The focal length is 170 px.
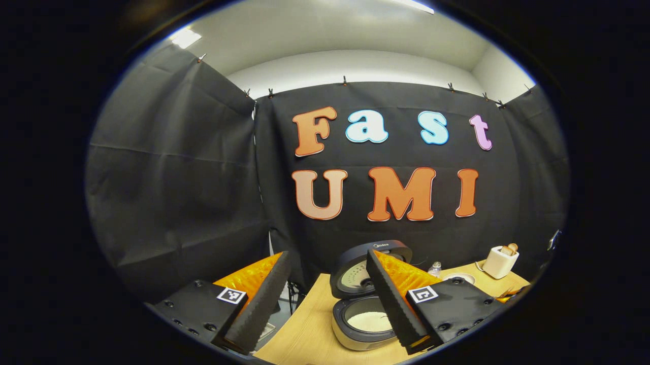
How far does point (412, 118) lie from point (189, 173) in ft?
3.805

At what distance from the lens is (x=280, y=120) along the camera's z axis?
3.221 ft

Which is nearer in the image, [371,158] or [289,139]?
[371,158]

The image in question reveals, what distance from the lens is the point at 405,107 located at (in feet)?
2.544

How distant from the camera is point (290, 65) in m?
0.999

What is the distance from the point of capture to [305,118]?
3.049 ft

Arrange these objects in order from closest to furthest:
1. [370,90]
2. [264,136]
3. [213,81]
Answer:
[213,81]
[370,90]
[264,136]

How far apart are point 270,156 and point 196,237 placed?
0.709 metres

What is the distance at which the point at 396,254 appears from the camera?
0.348 meters

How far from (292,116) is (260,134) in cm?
26.0

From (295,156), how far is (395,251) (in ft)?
2.614

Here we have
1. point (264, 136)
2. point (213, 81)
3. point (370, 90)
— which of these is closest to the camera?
point (213, 81)

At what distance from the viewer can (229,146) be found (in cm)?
76.7

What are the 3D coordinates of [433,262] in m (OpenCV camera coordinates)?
(0.650, 0.530, 0.700)

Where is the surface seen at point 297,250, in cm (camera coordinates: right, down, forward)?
(-19.2, 52.5, 103.1)

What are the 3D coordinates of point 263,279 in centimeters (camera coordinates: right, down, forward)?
(-4.5, 8.0, 9.5)

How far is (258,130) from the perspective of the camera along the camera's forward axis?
100.8 centimetres

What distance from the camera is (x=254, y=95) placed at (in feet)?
3.379

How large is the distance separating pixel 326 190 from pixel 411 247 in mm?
608

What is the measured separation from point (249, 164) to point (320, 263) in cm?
85.6

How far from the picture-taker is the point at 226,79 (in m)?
0.657

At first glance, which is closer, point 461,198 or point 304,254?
point 461,198
